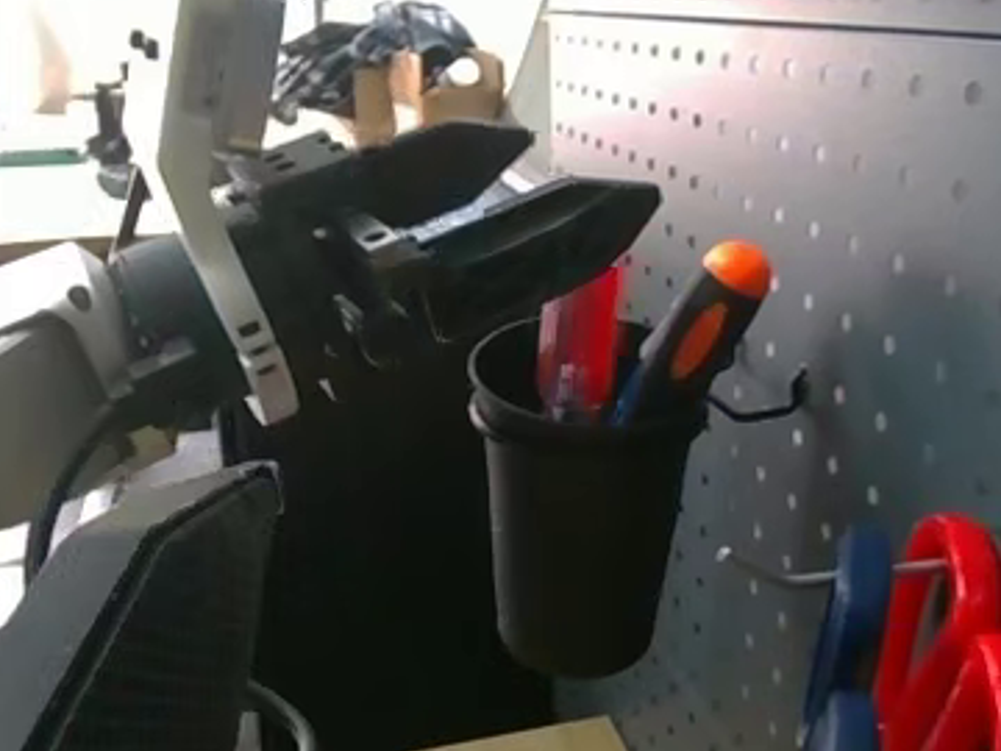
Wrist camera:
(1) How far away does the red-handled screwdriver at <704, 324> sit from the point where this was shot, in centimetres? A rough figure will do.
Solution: 35 cm
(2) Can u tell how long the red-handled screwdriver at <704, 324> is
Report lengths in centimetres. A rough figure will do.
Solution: 7 cm
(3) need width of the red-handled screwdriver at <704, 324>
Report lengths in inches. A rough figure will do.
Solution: 1 in
